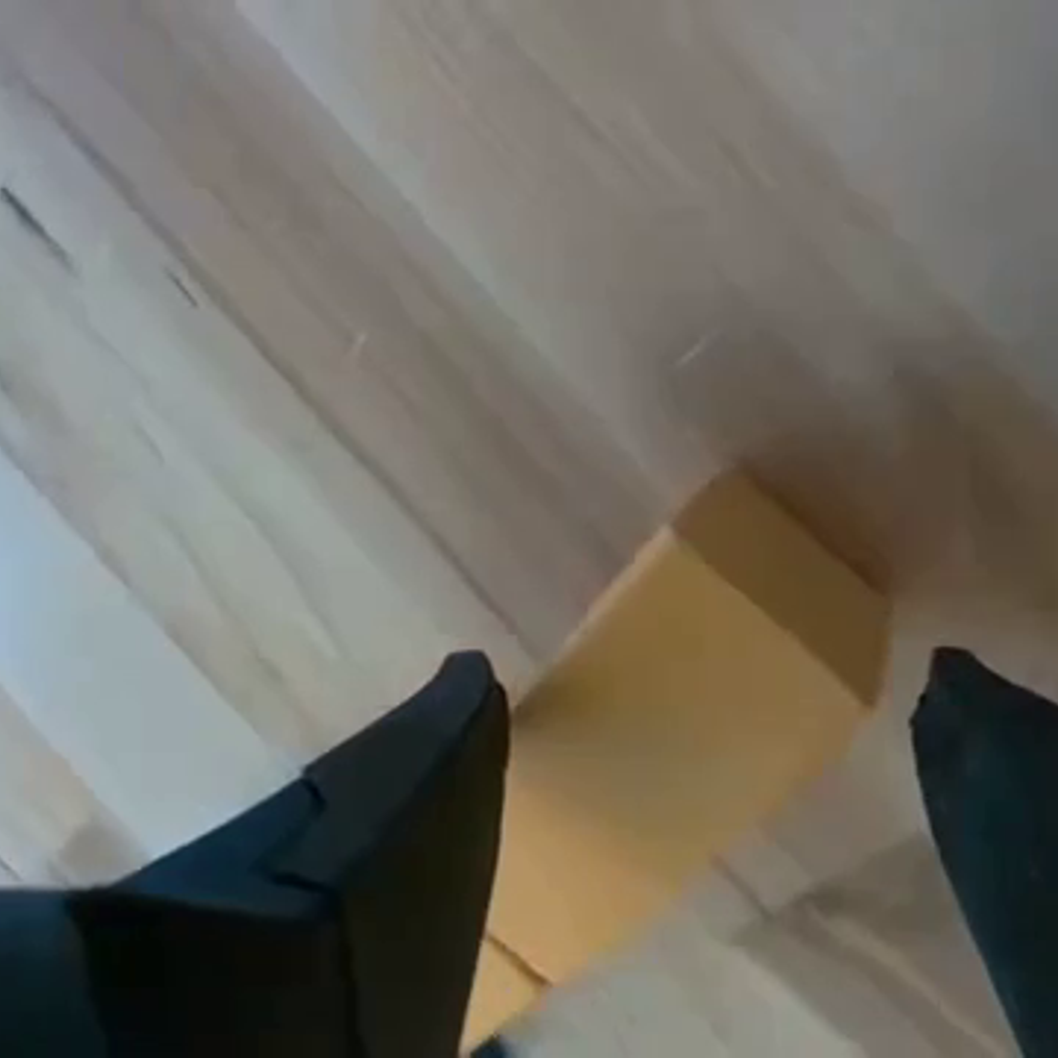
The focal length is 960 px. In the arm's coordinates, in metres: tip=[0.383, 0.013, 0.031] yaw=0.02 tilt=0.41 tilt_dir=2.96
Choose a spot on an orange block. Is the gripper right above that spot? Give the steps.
Orange block: at (683, 721)
Where the gripper would land: (707, 703)
Gap right in the image ≈ -0.002 m
Gap up in the image ≈ -0.001 m
Image right, in the arm's axes = (cos(yaw), sin(yaw)) = (cos(0.02), sin(0.02)) = (1.000, 0.020)
Image up, in the arm's axes = (-sin(yaw), cos(yaw)) = (-0.020, 1.000)
Move = gap right · image right + gap up · image up = -0.002 · (1.000, 0.020) + (-0.001) · (-0.020, 1.000) = (-0.002, -0.001) m
Target = tip + move = (0.383, 0.013) + (-0.002, -0.001) = (0.381, 0.012) m
Distance to move = √((-0.002)² + (-0.001)²) = 0.002 m
Lined up (within 0.02 m)? 0.002 < 0.02, so yes
